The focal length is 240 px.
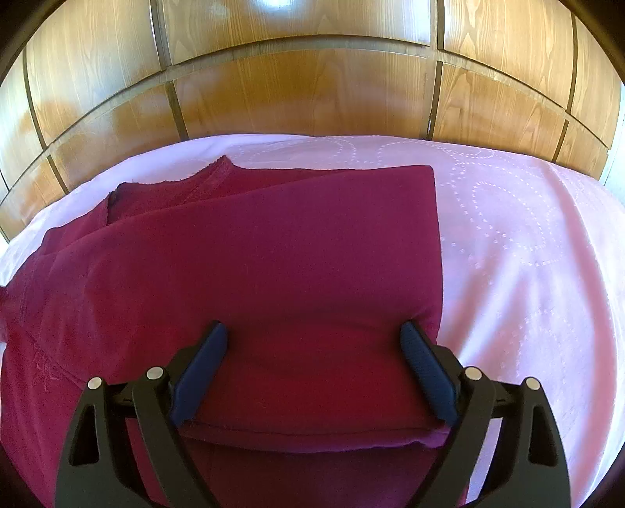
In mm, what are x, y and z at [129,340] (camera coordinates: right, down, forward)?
(-101, 47, 105)

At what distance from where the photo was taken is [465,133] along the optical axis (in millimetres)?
277

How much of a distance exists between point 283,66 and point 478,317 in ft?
1.108

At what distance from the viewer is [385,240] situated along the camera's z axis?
118mm

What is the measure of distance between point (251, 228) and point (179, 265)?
0.047 m

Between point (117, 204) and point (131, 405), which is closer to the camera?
point (131, 405)

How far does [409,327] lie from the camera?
96 mm

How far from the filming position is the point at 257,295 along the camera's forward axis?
4.47 inches

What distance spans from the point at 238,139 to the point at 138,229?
0.732 ft

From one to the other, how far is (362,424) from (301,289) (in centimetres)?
6.6

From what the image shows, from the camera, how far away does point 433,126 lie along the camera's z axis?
284 millimetres

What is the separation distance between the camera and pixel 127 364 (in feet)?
0.317

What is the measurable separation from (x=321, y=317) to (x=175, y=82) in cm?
37.2

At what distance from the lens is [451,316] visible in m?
0.112

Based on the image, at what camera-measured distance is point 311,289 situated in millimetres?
112

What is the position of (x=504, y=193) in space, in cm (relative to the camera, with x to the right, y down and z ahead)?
(19.5, -6.4, 17.0)

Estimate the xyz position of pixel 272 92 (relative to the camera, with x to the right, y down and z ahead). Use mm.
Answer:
(-44, -226, 269)

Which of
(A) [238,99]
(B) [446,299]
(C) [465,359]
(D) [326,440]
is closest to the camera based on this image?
(D) [326,440]

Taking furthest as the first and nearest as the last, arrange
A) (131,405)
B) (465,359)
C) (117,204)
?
(117,204) > (465,359) > (131,405)

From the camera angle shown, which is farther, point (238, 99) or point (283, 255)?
point (238, 99)

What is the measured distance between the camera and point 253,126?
0.308m

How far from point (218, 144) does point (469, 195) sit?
311 millimetres

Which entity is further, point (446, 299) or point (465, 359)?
point (446, 299)
